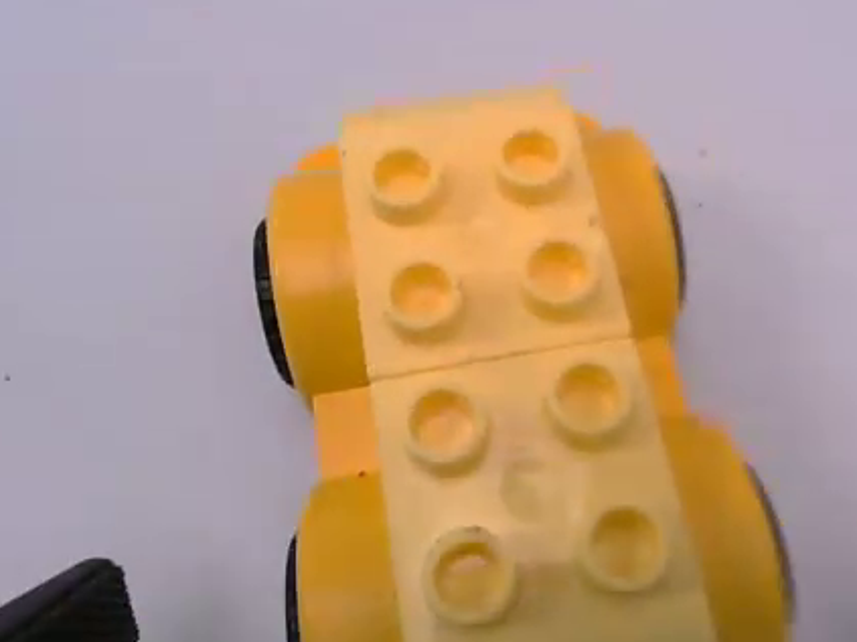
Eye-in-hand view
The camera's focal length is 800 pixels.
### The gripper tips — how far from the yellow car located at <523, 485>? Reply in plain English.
The straight-line distance between the gripper tips and the yellow car located at <523, 485> is 0.7 in.

